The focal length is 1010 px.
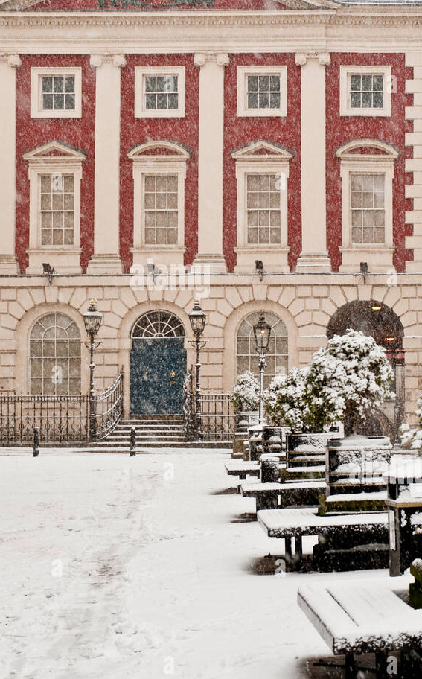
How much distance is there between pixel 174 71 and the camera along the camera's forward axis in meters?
30.9

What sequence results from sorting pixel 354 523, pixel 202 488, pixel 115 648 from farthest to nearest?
pixel 202 488
pixel 354 523
pixel 115 648

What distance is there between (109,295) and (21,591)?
21816mm

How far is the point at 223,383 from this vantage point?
30554mm

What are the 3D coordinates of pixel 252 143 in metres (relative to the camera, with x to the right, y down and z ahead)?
(1.27, -5.95, 30.73)

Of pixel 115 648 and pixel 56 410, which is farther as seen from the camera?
pixel 56 410

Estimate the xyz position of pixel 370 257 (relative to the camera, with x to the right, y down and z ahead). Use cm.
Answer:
(479, -246, 3073)

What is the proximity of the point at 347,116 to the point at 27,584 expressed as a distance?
2408cm

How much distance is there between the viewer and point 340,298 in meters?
30.6

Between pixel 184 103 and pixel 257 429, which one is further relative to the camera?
pixel 184 103

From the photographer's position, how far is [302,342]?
99.7ft

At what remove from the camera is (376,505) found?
10.1 meters

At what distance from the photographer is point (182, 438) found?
94.1 ft

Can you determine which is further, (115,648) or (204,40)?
(204,40)

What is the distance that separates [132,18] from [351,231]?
364 inches

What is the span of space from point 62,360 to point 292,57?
11.6m

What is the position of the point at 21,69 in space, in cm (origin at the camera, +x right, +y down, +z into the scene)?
(-581, -829, 3077)

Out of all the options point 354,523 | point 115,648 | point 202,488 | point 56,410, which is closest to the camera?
point 115,648

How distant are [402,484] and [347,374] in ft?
17.0

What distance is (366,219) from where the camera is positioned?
30.9 metres

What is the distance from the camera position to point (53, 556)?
35.9ft

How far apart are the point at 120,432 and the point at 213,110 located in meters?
10.1

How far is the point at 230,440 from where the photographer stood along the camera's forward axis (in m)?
28.6
